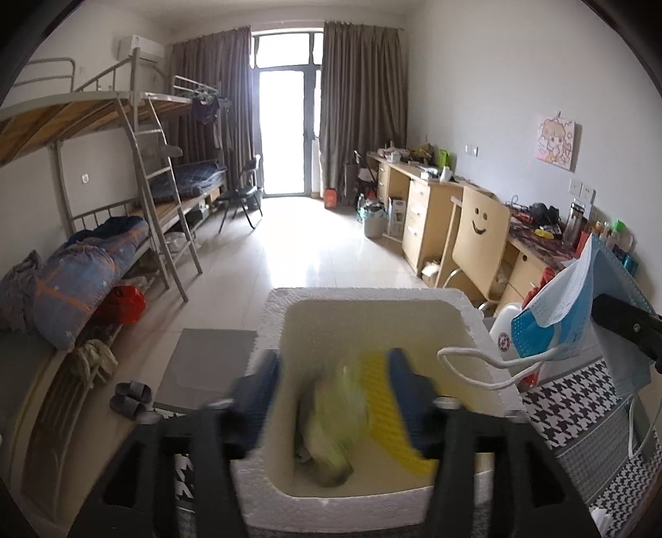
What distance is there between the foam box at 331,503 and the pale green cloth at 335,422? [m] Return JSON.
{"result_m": 0.11}
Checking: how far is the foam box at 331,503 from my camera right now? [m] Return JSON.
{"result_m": 0.08}
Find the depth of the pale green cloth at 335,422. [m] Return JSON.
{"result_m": 0.19}
